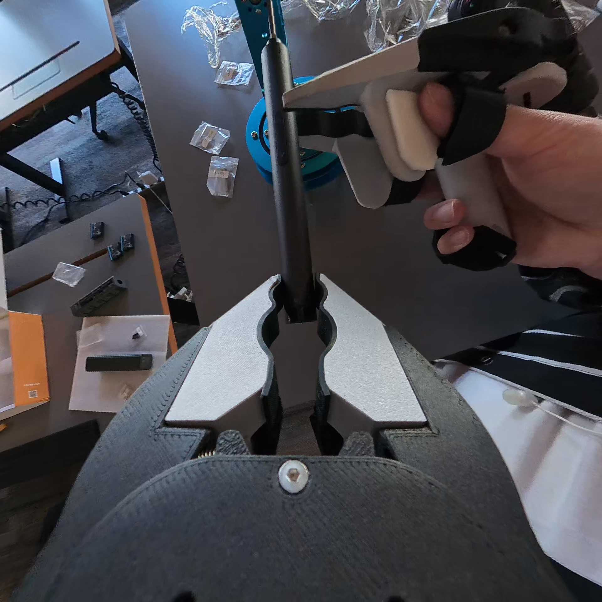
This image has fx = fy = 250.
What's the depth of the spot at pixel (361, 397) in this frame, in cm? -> Roughly 6.9 cm
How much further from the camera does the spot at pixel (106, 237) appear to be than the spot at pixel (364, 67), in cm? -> Roughly 74.3 cm
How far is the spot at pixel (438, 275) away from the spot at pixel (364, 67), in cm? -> Roughly 23.0 cm
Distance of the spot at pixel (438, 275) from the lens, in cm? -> Roughly 29.0 cm
